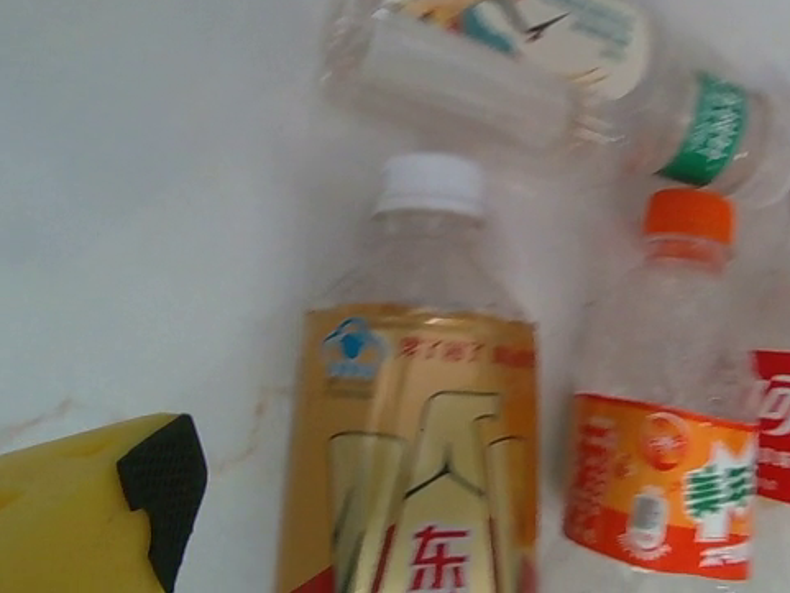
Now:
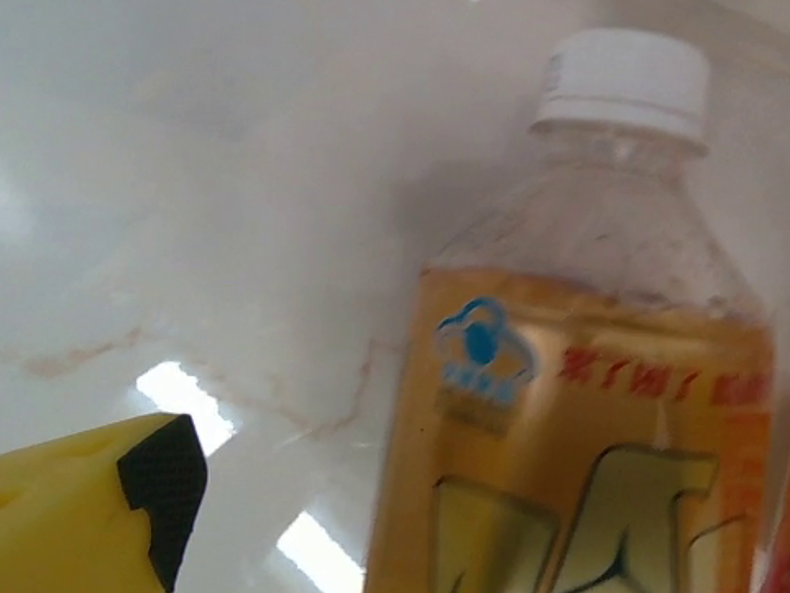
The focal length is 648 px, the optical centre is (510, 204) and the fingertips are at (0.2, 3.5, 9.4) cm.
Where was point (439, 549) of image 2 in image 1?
[334, 480]
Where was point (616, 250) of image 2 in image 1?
[432, 282]
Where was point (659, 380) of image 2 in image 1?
[460, 350]
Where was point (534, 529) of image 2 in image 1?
[393, 451]
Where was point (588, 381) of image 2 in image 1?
[418, 356]
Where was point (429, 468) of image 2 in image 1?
[324, 433]
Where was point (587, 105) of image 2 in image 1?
[407, 200]
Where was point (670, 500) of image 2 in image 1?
[473, 421]
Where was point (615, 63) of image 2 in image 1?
[422, 173]
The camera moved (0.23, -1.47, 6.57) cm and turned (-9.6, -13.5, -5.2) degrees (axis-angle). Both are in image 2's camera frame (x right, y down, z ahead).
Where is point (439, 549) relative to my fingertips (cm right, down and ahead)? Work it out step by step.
Match in image 1: (334, 480)
Lens distortion: small
With the camera's turn undone = (334, 480) rotated by (9.6, 13.5, 5.2) degrees = (479, 343)
Parallax in y = 343 − 549 = -206 px
Pixels from centre = 343 − 204 = 139 px
Depth = (focal length × move down − pixels from centre × move ahead) ÷ parallax = (648 × (-1.47) − 139 × 6.57) ÷ (-206) = (-952.56 − 913.23) ÷ (-206) = -1865.79 ÷ (-206) = 9.1 cm
Right of the camera = (x − centre x) × depth ÷ focal length = (439 − 510) × 9.1 ÷ 648 = -1.0 cm
Down from the camera = (y − centre y) × depth ÷ focal length = (549 − 204) × 9.1 ÷ 648 = 4.8 cm
Offset = (right, down, depth) − fingertips = (-1.0, 4.8, 9.1) − (0.2, 3.5, 9.4) = (-1.2, 1.3, -0.3) cm
Is that point where the fingertips would close? maybe
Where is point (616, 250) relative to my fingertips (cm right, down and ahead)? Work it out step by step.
Match in image 1: (432, 282)
Lens distortion: small
With the camera's turn undone = (432, 282) rotated by (9.6, 13.5, 5.2) degrees = (584, 172)
Parallax in y = 172 − 250 = -78 px
Pixels from centre = 172 − 204 = -32 px
Depth = (focal length × move down − pixels from centre × move ahead) ÷ parallax = (648 × (-1.47) − (-32) × 6.57) ÷ (-78) = (-952.56 − (-210.24)) ÷ (-78) = -742.32 ÷ (-78) = 9.5 cm
Right of the camera = (x − centre x) × depth ÷ focal length = (616 − 510) × 9.5 ÷ 648 = 1.6 cm
Down from the camera = (y − centre y) × depth ÷ focal length = (250 − 204) × 9.5 ÷ 648 = 0.7 cm
Offset = (right, down, depth) − fingertips = (1.6, 0.7, 9.5) − (0.2, 3.5, 9.4) = (1.4, -2.8, 0.1) cm
Is that point where the fingertips would close? no
